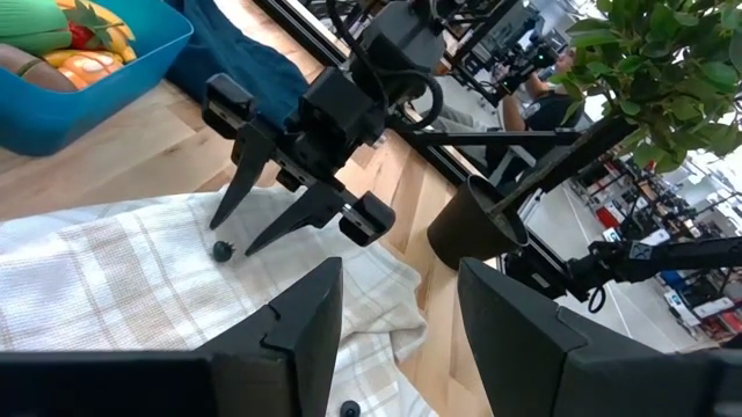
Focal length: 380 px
Input: To centre the yellow banana at 114,21 by trimming the frame, which side should I trim, right or left?
(A) right (B) left
Output: (A)
Input: If a portrait-mode effect kept the foreground crisp and blurred the background, which of the teal-blue rectangular plastic tupperware at 48,117 or the yellow banana at 114,21 would end up sharper?
(A) the teal-blue rectangular plastic tupperware (B) the yellow banana
Output: (A)
Input: To bring the teal-blue rectangular plastic tupperware at 48,117 within the gripper's grasp, should the gripper travel toward the camera image's left side?
(A) yes (B) no
Output: (A)
Input: If a cord tied at the lens exactly reached the teal-blue rectangular plastic tupperware at 48,117, would it be too short for the yellow banana at 114,21?
(A) yes (B) no
Output: (A)
Input: In a y-up frame laid over the photo, is the y component of the offset vector from the yellow banana at 114,21 toward the teal-blue rectangular plastic tupperware at 48,117 negative or positive?
(A) positive (B) negative
Output: (B)
